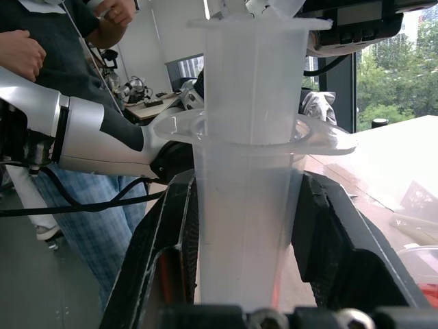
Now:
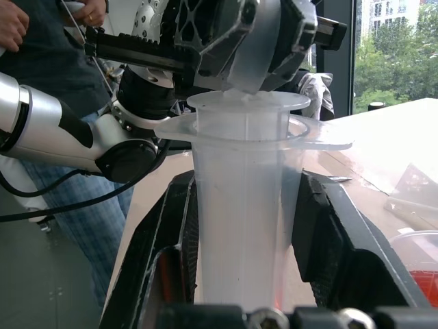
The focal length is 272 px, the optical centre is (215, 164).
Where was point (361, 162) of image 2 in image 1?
[366, 179]
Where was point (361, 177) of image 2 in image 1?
[367, 194]
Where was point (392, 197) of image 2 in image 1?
[397, 213]
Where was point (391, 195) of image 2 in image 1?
[396, 211]
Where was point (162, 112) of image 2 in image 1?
hidden
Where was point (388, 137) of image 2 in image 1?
[391, 153]
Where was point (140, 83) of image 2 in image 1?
moved
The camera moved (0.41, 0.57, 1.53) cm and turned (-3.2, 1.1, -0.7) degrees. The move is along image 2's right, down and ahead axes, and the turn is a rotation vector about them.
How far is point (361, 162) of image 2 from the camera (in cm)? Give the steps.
Match in image 1: (366, 179)
Lens distortion: small
Corrected for the turn = (366, 179) rotated by (3.2, -1.1, 0.7) degrees = (359, 166)
Disparity in y = 166 - 162 = 4 px, too small to triangulate
Depth ≈ 46.7 cm
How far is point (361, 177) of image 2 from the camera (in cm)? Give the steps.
Match in image 1: (367, 194)
Lens distortion: small
Corrected for the turn = (367, 194) rotated by (3.2, -1.1, 0.7) degrees = (359, 180)
Disparity in y = 180 - 177 = 3 px, too small to triangulate
Depth ≈ 42.2 cm
